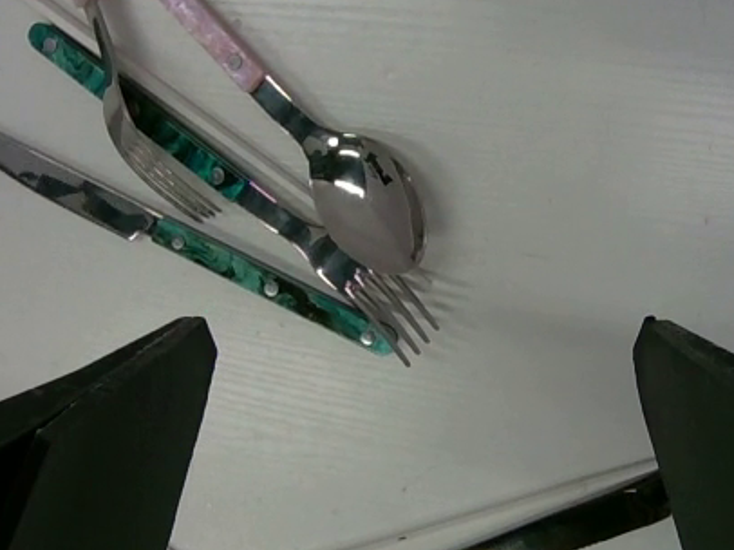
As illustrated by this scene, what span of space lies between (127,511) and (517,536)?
9.27 inches

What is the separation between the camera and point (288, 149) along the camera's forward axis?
11.66 inches

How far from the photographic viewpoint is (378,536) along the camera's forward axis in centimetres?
33.1

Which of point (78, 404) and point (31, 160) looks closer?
point (78, 404)

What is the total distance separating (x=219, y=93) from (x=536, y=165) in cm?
13.4

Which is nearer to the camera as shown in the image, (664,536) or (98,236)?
(664,536)

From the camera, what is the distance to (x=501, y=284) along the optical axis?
289 millimetres

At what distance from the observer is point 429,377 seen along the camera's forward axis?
306 millimetres

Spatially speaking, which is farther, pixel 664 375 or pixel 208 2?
pixel 208 2

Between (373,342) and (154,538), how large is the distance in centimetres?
18.2

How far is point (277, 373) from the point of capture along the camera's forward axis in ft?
1.061

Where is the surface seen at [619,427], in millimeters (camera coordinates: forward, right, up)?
(291, 104, -63)

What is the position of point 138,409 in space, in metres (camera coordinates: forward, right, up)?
(0.117, -0.036, -0.021)

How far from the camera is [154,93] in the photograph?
30.4cm

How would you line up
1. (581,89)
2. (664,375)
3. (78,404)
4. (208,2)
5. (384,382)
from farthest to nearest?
(384,382) > (208,2) > (581,89) > (664,375) > (78,404)

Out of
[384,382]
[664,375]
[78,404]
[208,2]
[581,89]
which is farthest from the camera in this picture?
[384,382]

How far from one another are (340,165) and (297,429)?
0.125 meters

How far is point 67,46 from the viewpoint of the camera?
301mm

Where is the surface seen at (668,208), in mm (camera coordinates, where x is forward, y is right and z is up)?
(265, 116, 25)

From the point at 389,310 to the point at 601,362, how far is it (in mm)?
89

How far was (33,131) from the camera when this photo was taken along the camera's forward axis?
0.323 m

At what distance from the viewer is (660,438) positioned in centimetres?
12.9

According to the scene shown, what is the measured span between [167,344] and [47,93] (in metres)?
0.232
